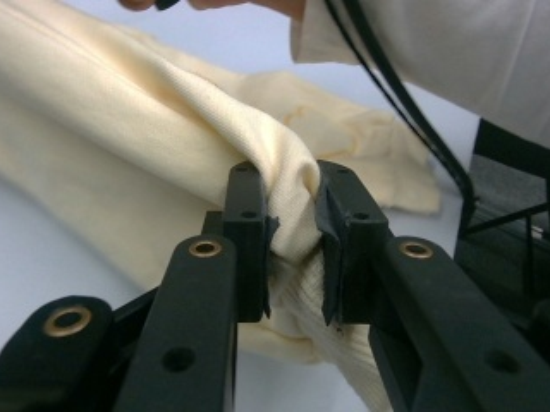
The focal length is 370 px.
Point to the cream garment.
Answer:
(112,129)

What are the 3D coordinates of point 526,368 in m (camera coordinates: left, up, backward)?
(-0.034, -0.022, -0.051)

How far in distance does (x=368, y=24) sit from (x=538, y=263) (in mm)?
1131

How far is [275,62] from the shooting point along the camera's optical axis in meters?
0.381

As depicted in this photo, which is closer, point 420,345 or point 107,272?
point 420,345

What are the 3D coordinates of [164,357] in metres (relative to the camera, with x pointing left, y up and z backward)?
(0.015, -0.021, -0.051)

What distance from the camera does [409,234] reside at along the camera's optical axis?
0.249 m

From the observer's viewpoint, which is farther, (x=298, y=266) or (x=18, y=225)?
(x=18, y=225)

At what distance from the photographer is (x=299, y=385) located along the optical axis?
174mm

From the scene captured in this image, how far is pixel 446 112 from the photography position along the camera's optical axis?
36.8 centimetres

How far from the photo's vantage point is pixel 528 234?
109.7 centimetres

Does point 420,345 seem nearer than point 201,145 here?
Yes

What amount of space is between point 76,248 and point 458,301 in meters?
0.198

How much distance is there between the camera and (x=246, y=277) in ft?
0.270

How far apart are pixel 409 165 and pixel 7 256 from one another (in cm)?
27.2

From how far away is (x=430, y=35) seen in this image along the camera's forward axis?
18.5 centimetres

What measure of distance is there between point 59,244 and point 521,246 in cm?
125.9

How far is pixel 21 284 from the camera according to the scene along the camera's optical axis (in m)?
0.183
